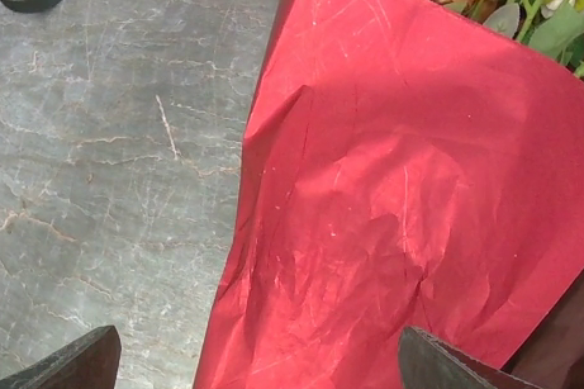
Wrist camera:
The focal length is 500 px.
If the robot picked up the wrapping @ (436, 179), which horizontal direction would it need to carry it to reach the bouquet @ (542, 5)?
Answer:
right
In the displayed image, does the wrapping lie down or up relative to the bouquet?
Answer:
down
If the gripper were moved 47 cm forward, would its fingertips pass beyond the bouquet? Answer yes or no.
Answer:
yes
